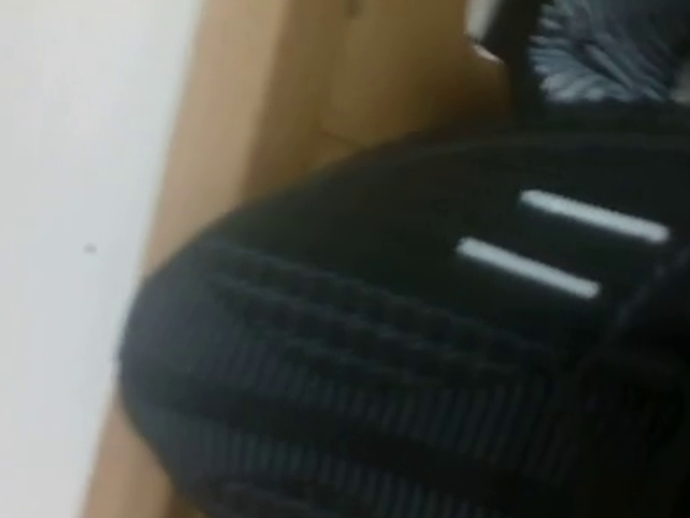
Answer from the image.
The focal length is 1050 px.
How long would a straight line from point x=46, y=404 to point x=13, y=174 be, in metres? Just the number.
Answer:
0.124
Work out how far point x=46, y=404 is from the camera's viewpoint. In metres, please. Just the number.
Answer:
0.474
At what distance from the camera does point x=13, y=174 appear, in metres? Just the number.
Answer:
0.531
distance from camera to point x=32, y=383, in metres? Just the number.
Answer:
0.484
Give me the depth of point x=72, y=362. In metres, please. Just the number.
Answer:
0.468
How much distance lies between point x=97, y=158 and point x=115, y=106, point to point, in metres? Just the number.
Answer:
0.025
Guess how far point x=97, y=158 is from the lens. In metres, please. Just the number.
Answer:
0.488
distance from camera to point x=115, y=106, in metres? Just the number.
Answer:
0.487
